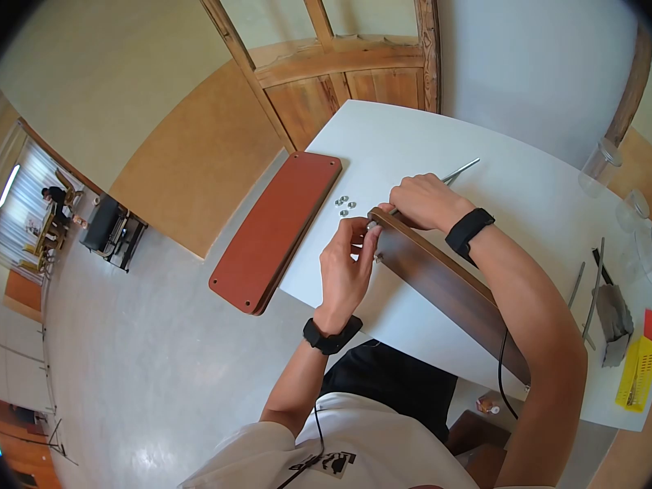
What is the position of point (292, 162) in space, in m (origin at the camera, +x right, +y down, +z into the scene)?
(-0.083, -0.202, 0.595)

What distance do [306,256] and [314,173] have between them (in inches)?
7.73

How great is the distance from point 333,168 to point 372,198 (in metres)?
0.12

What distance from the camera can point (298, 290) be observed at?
0.48 metres

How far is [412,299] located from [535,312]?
0.24 meters

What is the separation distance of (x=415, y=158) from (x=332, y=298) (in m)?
0.40

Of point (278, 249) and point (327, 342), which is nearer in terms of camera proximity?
point (327, 342)

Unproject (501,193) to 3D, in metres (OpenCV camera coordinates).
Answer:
(0.388, -0.119, 0.449)

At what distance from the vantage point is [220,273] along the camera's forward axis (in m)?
0.51

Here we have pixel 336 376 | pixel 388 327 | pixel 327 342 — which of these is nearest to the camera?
pixel 327 342

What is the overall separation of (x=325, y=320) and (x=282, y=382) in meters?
0.13

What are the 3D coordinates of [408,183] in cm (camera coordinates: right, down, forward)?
(11.8, -8.9, 34.2)

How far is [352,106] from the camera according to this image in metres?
0.67

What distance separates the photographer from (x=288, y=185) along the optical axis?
559 mm

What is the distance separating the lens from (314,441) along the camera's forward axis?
0.999ft

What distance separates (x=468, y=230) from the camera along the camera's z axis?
0.821 feet

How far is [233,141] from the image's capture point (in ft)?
5.16

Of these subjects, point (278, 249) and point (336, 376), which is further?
point (336, 376)

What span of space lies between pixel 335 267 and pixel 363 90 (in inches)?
37.45

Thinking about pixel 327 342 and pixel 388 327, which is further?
pixel 388 327

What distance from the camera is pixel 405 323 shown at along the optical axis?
391mm

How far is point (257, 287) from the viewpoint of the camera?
18.50 inches

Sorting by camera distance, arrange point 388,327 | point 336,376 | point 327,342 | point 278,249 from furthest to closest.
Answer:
point 336,376 → point 278,249 → point 388,327 → point 327,342
